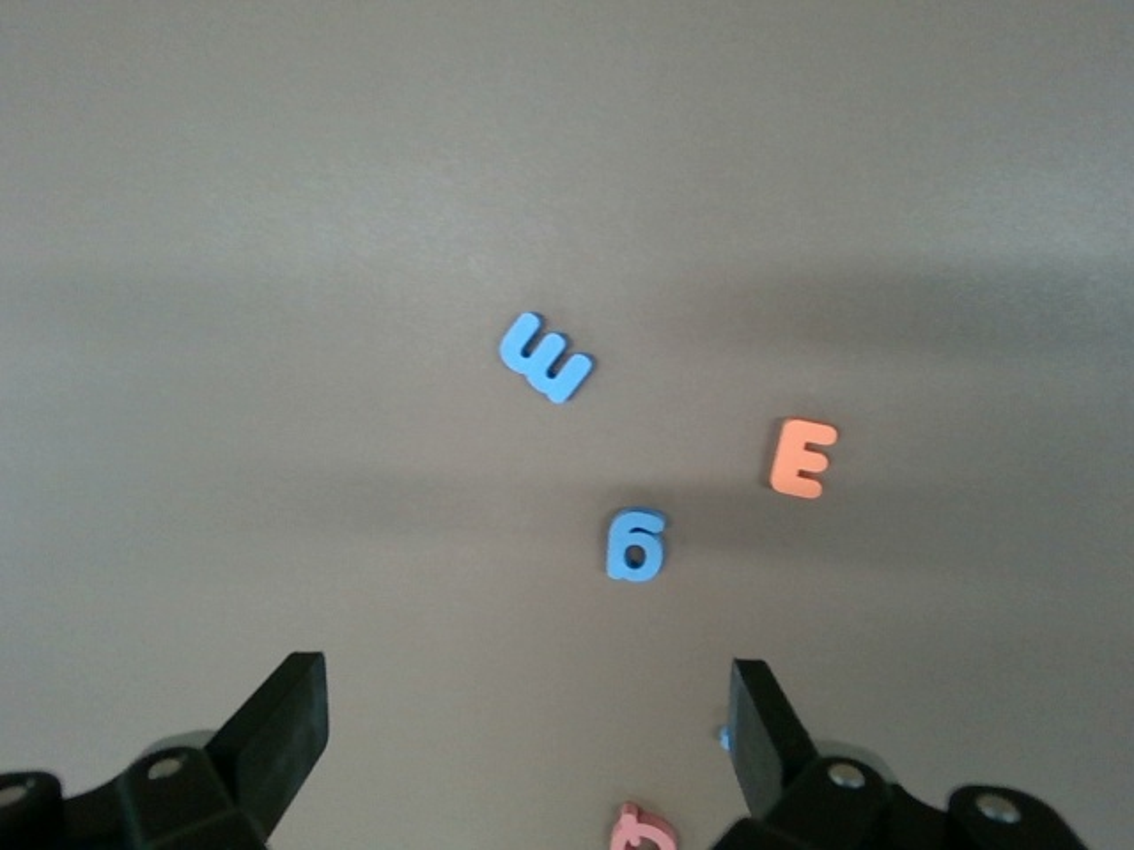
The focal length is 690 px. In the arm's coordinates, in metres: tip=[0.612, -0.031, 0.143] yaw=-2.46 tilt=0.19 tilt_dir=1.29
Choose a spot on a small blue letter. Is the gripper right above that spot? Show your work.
Small blue letter: pixel (640, 526)
Where the gripper would land: (600, 506)
Offset right in the image ≈ 0.018 m
Offset up in the image ≈ -0.006 m
Image right, in the arm's axes = (cos(yaw), sin(yaw)) = (cos(-2.46), sin(-2.46)) = (-0.777, -0.630)
Image up, in the arm's axes = (-sin(yaw), cos(yaw)) = (0.630, -0.777)
Move = offset right × image right + offset up × image up = 0.018 × (-0.777, -0.630) + (-0.006) × (0.630, -0.777) = (-0.018, -0.007) m
Goal = tip + move = (0.612, -0.031) + (-0.018, -0.007) = (0.594, -0.038) m
Distance to move = √((-0.018)² + (-0.007)²) = 0.019 m
Lined up (within 0.02 m)? 0.019 < 0.02, so yes
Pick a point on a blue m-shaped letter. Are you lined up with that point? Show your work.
Blue m-shaped letter: pixel (521, 358)
Where the gripper would land: (600, 506)
Offset right in the image ≈ -0.032 m
Offset up in the image ≈ 0.067 m
Image right, in the arm's axes = (cos(yaw), sin(yaw)) = (cos(-2.46), sin(-2.46)) = (-0.777, -0.630)
Image up, in the arm's axes = (-sin(yaw), cos(yaw)) = (0.630, -0.777)
Move = offset right × image right + offset up × image up = -0.032 × (-0.777, -0.630) + 0.067 × (0.630, -0.777) = (0.067, -0.032) m
Goal = tip + move = (0.612, -0.031) + (0.067, -0.032) = (0.679, -0.063) m
Distance to move = √(0.067² + (-0.032)²) = 0.074 m
Lined up (within 0.02 m)? 0.074 ≥ 0.02, so no
